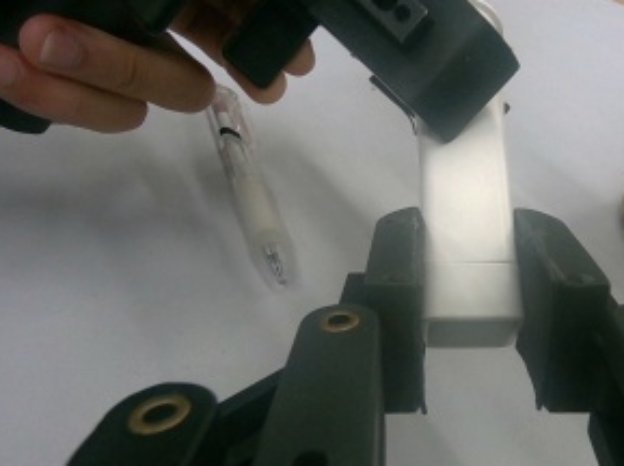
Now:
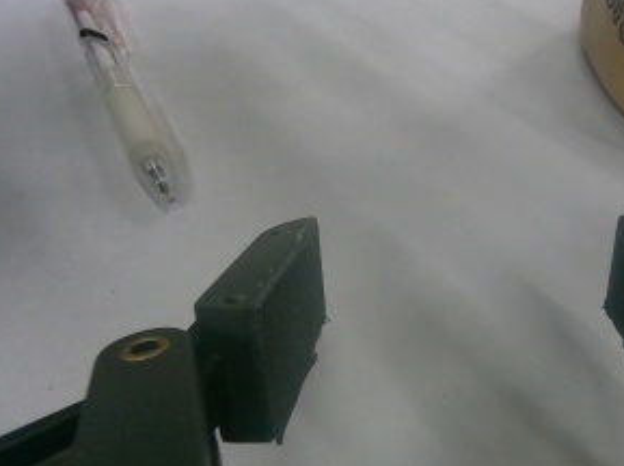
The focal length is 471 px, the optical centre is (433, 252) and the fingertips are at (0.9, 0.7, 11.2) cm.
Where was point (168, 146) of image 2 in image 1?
[283, 235]
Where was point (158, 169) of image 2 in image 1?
[276, 254]
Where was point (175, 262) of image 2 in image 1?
[279, 336]
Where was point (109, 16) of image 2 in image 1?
[240, 118]
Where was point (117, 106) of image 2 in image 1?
[248, 196]
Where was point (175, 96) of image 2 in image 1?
[289, 193]
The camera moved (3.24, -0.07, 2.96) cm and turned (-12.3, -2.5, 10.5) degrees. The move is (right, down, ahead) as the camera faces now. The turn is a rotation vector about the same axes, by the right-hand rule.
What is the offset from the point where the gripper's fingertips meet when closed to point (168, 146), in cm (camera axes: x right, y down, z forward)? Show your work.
Match in image 1: (283, 235)
Lens distortion: small
With the camera's turn undone = (283, 235) rotated by (12.3, 2.5, -10.5) degrees = (292, 159)
Shift in x = 292 − 168 = 124 px
Pixels from centre = 292 − 433 = -141 px
Depth = (focal length × move right − pixels from centre × move ahead) ÷ shift = (471 × 3.24 − (-141) × 2.96) ÷ 124 = (1526.04 − (-417.36)) ÷ 124 = 1943.4 ÷ 124 = 15.7 cm
Right of the camera = (x − centre x) × depth ÷ focal length = (168 − 433) × 15.7 ÷ 471 = -8.8 cm
Down from the camera = (y − centre y) × depth ÷ focal length = (146 − 252) × 15.7 ÷ 471 = -3.5 cm
From the fingertips = (right, down, depth) − fingertips = (-8.8, -3.5, 15.7) − (0.9, 0.7, 11.2) = (-9.7, -4.2, 4.5) cm
Between the fingers? no
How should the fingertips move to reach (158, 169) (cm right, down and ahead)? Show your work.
Match in image 1: (276, 254)
Lens distortion: small
With the camera's turn undone = (276, 254) rotated by (12.3, 2.5, -10.5) degrees = (290, 180)
Shift in x = 290 − 158 = 132 px
Pixels from centre = 290 − 433 = -143 px
Depth = (focal length × move right − pixels from centre × move ahead) ÷ shift = (471 × 3.24 − (-143) × 2.96) ÷ 132 = (1526.04 − (-423.28)) ÷ 132 = 1949.32 ÷ 132 = 14.8 cm
Right of the camera = (x − centre x) × depth ÷ focal length = (158 − 433) × 14.8 ÷ 471 = -8.6 cm
Down from the camera = (y − centre y) × depth ÷ focal length = (169 − 252) × 14.8 ÷ 471 = -2.6 cm
From the fingertips = (right, down, depth) − fingertips = (-8.6, -2.6, 14.8) − (0.9, 0.7, 11.2) = (-9.5, -3.3, 3.6) cm
Between the fingers? no
